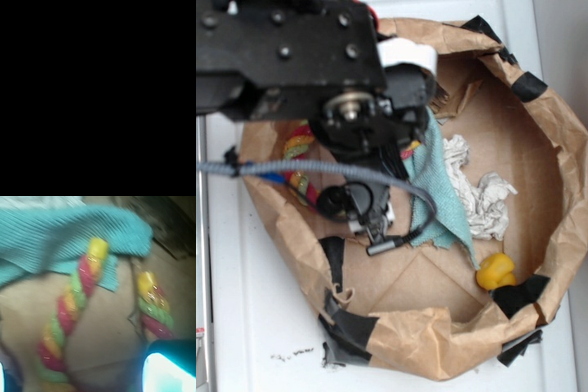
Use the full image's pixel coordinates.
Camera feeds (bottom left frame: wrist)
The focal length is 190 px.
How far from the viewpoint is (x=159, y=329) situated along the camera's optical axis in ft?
0.433

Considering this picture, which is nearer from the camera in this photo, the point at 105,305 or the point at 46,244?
the point at 46,244

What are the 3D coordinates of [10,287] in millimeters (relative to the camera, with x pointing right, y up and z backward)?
(-61, 5, -123)

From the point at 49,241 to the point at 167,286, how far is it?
3.52 inches

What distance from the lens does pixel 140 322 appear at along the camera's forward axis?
0.446 ft

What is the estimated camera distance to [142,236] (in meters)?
0.121

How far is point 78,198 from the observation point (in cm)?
10.3

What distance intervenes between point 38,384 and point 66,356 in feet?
0.095

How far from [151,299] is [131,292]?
14 mm

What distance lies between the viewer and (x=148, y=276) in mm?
129

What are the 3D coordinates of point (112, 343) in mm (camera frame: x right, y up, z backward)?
(11, -35, -135)

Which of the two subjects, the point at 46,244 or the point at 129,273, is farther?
the point at 129,273

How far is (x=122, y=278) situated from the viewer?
0.445 ft

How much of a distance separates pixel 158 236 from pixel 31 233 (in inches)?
3.45

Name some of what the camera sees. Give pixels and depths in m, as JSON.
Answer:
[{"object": "teal cloth", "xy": [35, 240], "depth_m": 0.092}]

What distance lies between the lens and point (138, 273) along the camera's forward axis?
135mm

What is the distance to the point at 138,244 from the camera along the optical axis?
12.2 cm
